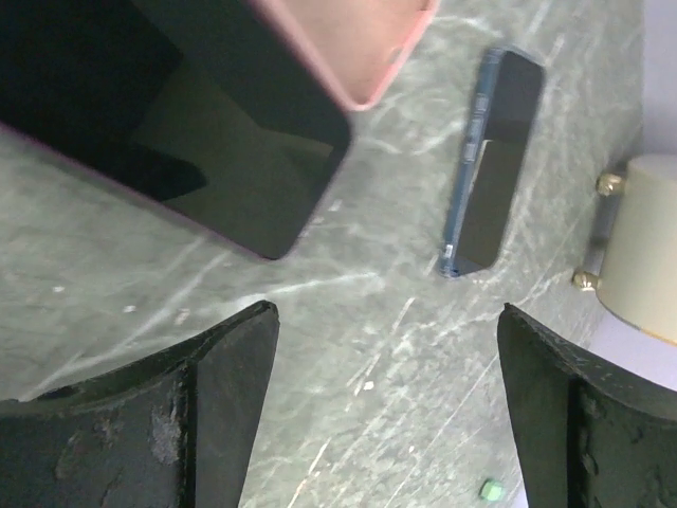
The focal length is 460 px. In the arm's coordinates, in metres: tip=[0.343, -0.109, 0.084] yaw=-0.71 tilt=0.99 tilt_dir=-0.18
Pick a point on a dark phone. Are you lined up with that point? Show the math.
Dark phone: pixel (158, 87)
Where the gripper would land, going straight down: (262, 255)
Error right in the image ≈ -0.029 m
Error up in the image ≈ 0.067 m
Image right, in the arm's axes = (cos(yaw), sin(yaw)) = (cos(-0.71), sin(-0.71)) = (0.758, -0.652)
Image up, in the arm's axes = (-sin(yaw), cos(yaw)) = (0.652, 0.758)
Move = error right * image right + error up * image up = -0.029 * (0.758, -0.652) + 0.067 * (0.652, 0.758) = (0.022, 0.070) m
New position = tip + move = (0.343, -0.109) + (0.022, 0.070) = (0.365, -0.039) m
Distance to move = sqrt(0.022^2 + 0.070^2) = 0.073 m
Lined up (within 0.02 m)? 0.073 >= 0.02, so no
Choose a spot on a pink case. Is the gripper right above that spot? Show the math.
Pink case: pixel (351, 37)
Where the gripper would land, going straight down: (262, 255)
Error right in the image ≈ 0.053 m
Error up in the image ≈ 0.080 m
Image right, in the arm's axes = (cos(yaw), sin(yaw)) = (cos(-0.71), sin(-0.71)) = (0.758, -0.652)
Image up, in the arm's axes = (-sin(yaw), cos(yaw)) = (0.652, 0.758)
Move = error right * image right + error up * image up = 0.053 * (0.758, -0.652) + 0.080 * (0.652, 0.758) = (0.092, 0.026) m
New position = tip + move = (0.343, -0.109) + (0.092, 0.026) = (0.435, -0.083) m
Distance to move = sqrt(0.092^2 + 0.026^2) = 0.096 m
Lined up (within 0.02 m)? 0.096 >= 0.02, so no
